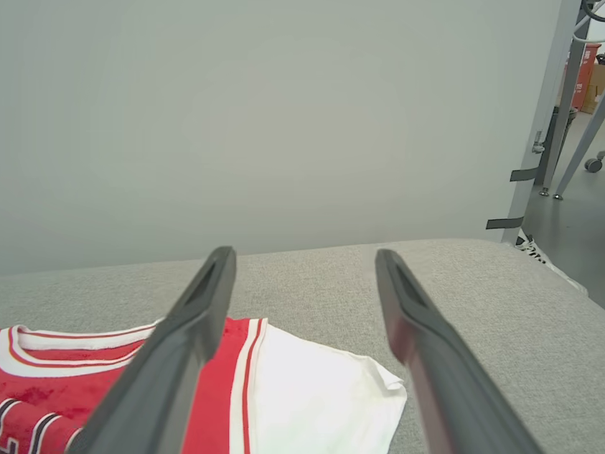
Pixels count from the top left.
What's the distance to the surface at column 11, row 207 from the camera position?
About 572 mm from the camera.

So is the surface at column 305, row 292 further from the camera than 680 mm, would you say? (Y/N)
N

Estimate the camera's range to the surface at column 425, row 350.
Estimated at 76 mm.

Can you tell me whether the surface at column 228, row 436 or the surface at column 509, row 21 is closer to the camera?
That's the surface at column 228, row 436.

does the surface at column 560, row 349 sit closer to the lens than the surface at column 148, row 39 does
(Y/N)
Y

